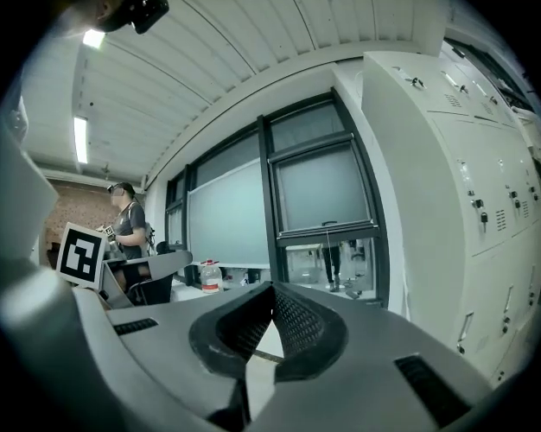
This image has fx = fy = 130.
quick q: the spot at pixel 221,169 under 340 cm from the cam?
yes
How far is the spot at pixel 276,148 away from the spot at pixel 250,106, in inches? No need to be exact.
24 in
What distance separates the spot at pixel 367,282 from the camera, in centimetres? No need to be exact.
90 cm
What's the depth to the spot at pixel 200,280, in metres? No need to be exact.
1.81 m
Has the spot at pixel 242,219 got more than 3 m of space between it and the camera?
no
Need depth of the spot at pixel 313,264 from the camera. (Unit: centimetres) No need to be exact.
114 cm
